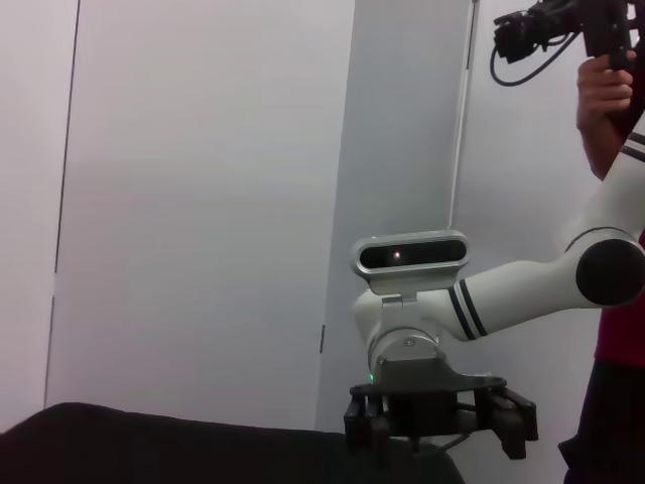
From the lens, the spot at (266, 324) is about 766 mm away.
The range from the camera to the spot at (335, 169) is 774 mm.
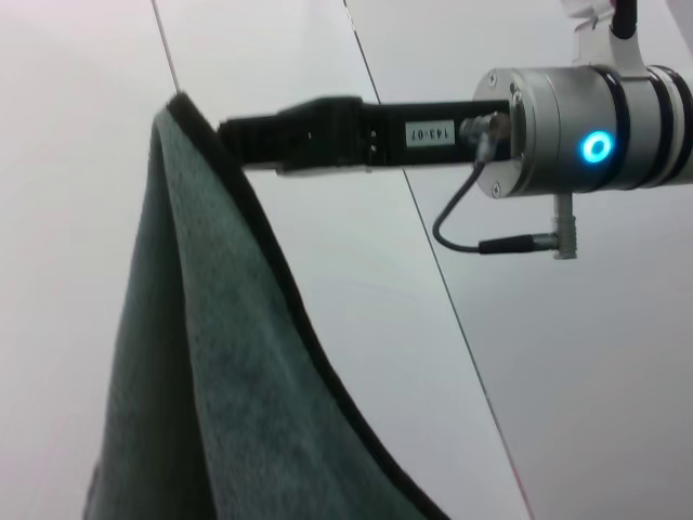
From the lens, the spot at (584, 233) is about 702 mm away.
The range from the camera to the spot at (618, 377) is 678 mm.
